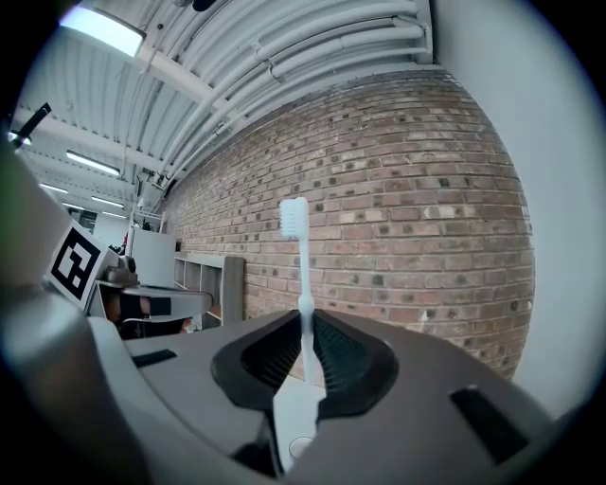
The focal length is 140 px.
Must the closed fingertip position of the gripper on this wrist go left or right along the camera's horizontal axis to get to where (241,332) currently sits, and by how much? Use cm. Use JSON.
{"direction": "left", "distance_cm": 2.9}

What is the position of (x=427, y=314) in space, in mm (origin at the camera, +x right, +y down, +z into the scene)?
(401, 246, 362)

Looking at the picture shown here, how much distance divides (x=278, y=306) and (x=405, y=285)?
1.739 ft

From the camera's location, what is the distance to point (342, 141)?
1.974 feet

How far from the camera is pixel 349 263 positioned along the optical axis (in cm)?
51.4

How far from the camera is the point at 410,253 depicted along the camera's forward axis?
0.423 metres

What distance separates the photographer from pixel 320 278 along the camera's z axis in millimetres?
558

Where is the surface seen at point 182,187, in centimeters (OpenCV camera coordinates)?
(-194.7, -84.6, 174.6)

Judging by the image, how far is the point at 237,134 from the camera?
1.133m

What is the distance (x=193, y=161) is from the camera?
58.37 inches

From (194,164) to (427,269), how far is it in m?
2.566

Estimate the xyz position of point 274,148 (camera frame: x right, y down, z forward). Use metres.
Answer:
(-0.210, -0.597, 0.815)

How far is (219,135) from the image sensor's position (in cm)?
113.8

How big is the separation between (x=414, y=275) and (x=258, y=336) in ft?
1.698

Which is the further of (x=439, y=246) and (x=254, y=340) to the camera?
(x=439, y=246)

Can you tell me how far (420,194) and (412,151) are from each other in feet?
0.662

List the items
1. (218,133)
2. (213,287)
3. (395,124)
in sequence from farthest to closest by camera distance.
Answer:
(218,133), (213,287), (395,124)

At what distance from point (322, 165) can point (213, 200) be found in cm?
97.9

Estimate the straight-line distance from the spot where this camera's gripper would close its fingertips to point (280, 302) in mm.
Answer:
578

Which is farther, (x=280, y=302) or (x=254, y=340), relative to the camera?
(x=280, y=302)

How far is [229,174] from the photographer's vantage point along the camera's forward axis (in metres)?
1.019

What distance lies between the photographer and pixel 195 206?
1273mm

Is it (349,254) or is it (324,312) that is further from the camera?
(349,254)

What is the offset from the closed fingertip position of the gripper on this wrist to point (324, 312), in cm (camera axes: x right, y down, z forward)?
(2.1, 0.2, -0.2)

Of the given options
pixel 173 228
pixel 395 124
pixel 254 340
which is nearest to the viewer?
pixel 254 340

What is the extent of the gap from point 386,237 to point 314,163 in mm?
479

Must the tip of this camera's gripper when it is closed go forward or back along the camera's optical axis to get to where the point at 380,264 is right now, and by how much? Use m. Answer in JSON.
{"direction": "forward", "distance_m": 0.359}
